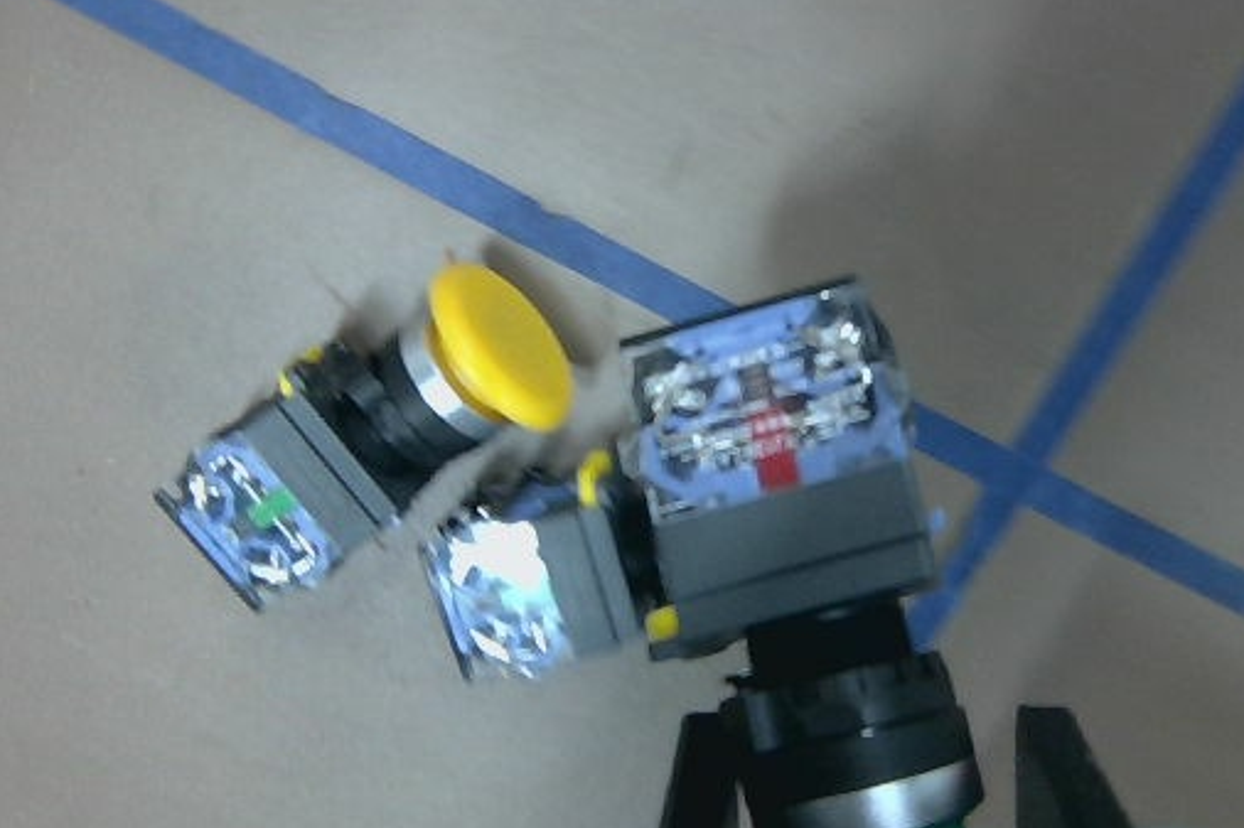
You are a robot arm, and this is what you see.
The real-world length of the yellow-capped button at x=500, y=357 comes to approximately 3.9 centimetres.
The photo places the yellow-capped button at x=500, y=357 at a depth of 22.8 centimetres.
